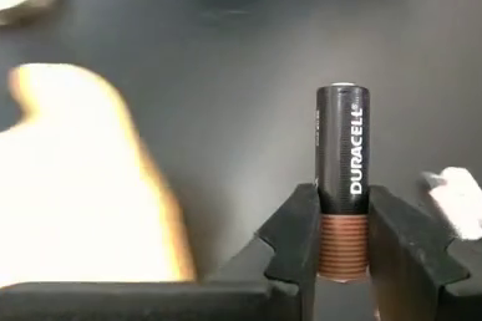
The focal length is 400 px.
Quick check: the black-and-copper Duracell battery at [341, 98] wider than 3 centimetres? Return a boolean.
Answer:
False
